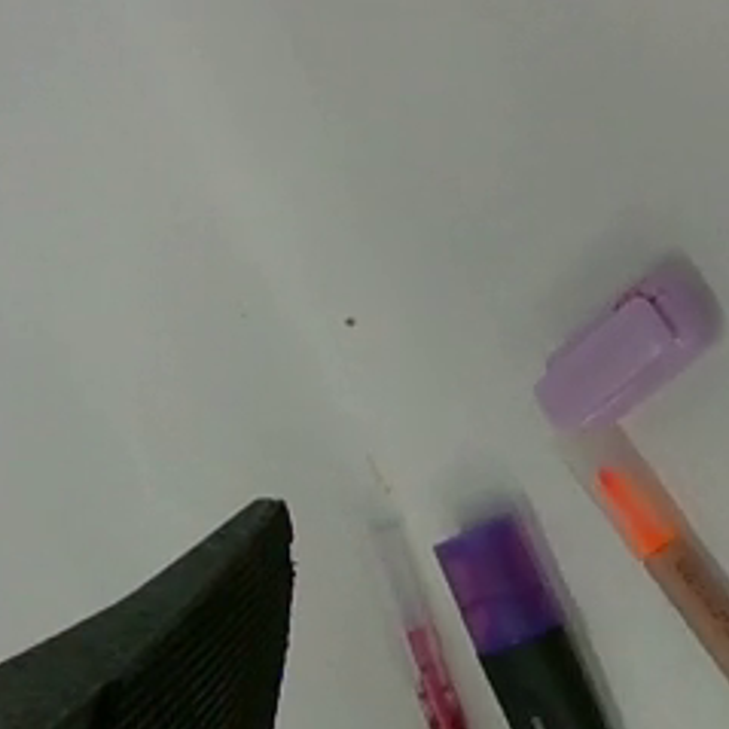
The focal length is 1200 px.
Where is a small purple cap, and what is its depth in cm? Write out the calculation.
Position in the image: (663, 318)
Edge pixels: (546, 416), (706, 288)
Apparent size = √((706 - 546)² + (416 - 288)²) = 205 px
True size ≈ 5.0 cm
Depth = focal length × true size / apparent size = 1200 × 5.0 / 205 = 29.3 cm
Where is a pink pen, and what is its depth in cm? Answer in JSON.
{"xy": [434, 681], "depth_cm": 34.5}
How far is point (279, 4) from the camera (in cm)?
34.3
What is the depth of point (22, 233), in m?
0.42
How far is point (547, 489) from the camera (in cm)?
32.1
